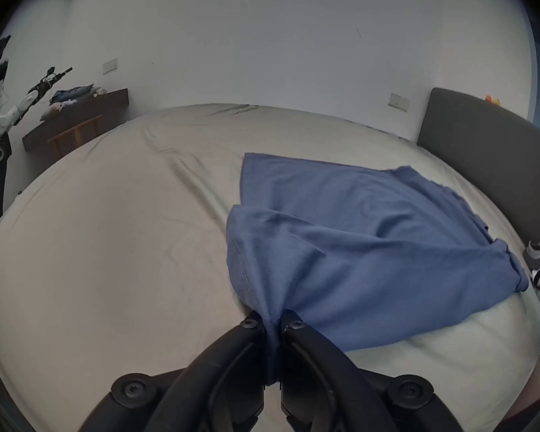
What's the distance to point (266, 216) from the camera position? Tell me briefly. Point (266, 216) appears at a camera distance of 0.22 m.
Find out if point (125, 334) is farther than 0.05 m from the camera yes
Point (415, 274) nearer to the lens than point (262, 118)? yes
